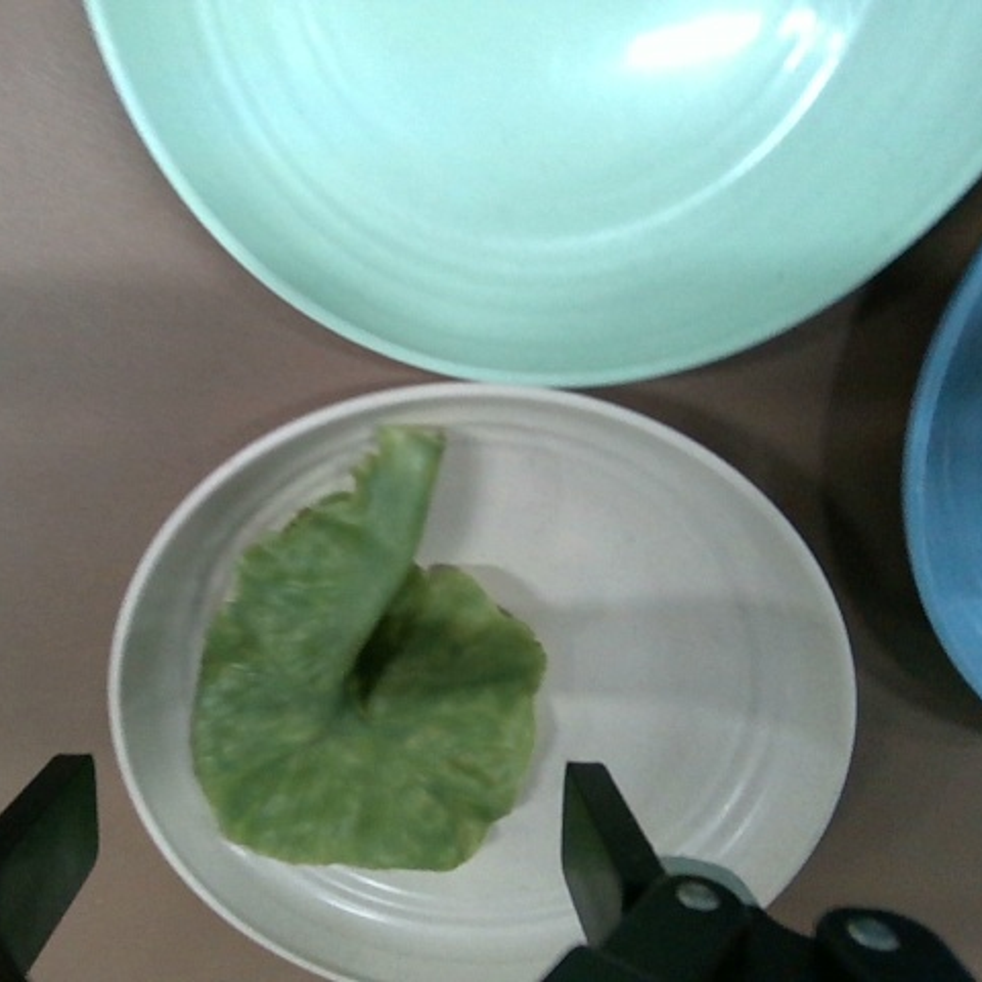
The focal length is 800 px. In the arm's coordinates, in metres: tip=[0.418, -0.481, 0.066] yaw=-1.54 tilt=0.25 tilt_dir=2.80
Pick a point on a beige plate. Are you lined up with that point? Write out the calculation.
Beige plate: at (702, 655)
Where the gripper would land: (361, 661)
Gap right in the image ≈ 0.093 m
Gap up in the image ≈ -0.001 m
Image right, in the arm's axes = (cos(yaw), sin(yaw)) = (cos(-1.54), sin(-1.54)) = (0.031, -1.000)
Image up, in the arm's axes = (-sin(yaw), cos(yaw)) = (1.000, 0.031)
Move = gap right × image right + gap up × image up = 0.093 × (0.031, -1.000) + (-0.001) × (1.000, 0.031) = (0.002, -0.093) m
Target = tip + move = (0.418, -0.481) + (0.002, -0.093) = (0.420, -0.574) m
Distance to move = √(0.002² + (-0.093)²) = 0.093 m
Lined up (within 0.02 m)? 0.093 ≥ 0.02, so no
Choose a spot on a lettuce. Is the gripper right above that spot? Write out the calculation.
Lettuce: at (365, 706)
Where the gripper would land: (361, 661)
Gap right in the image ≈ -0.001 m
Gap up in the image ≈ -0.017 m
Image right, in the arm's axes = (cos(yaw), sin(yaw)) = (cos(-1.54), sin(-1.54)) = (0.031, -1.000)
Image up, in the arm's axes = (-sin(yaw), cos(yaw)) = (1.000, 0.031)
Move = gap right × image right + gap up × image up = -0.001 × (0.031, -1.000) + (-0.017) × (1.000, 0.031) = (-0.017, 0.000) m
Target = tip + move = (0.418, -0.481) + (-0.017, 0.000) = (0.401, -0.481) m
Distance to move = √((-0.017)² + 0.000²) = 0.017 m
Lined up (within 0.02 m)? 0.017 < 0.02, so yes
